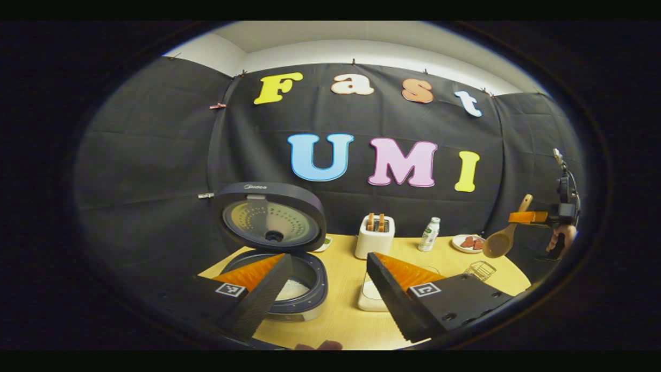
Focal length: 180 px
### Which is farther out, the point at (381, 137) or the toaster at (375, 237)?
the point at (381, 137)

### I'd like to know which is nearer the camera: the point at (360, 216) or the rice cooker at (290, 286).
the rice cooker at (290, 286)

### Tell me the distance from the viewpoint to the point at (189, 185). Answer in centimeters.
about 74.4 cm

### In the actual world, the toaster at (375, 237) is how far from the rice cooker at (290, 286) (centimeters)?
about 35.0 cm

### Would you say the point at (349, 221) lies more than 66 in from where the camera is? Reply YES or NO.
NO

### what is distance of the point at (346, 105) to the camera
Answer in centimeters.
about 81.5 cm

